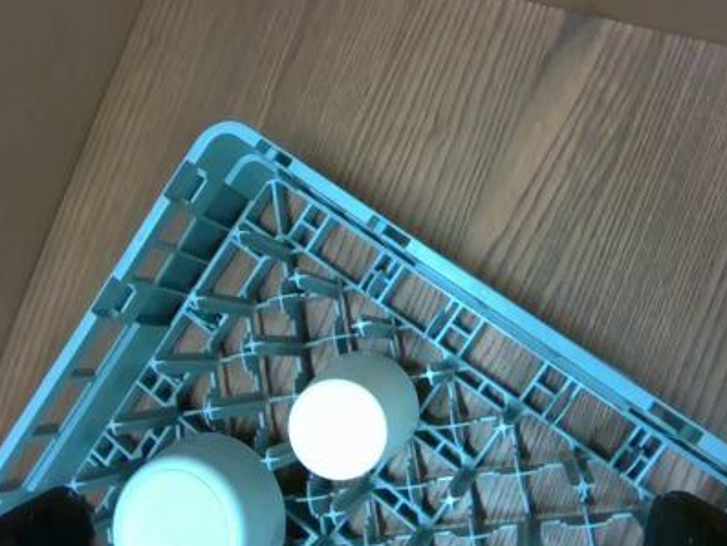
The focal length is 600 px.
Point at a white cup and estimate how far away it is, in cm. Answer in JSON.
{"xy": [358, 407], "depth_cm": 33.1}
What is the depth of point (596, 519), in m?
0.403
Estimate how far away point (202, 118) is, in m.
0.525
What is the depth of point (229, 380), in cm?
48.4
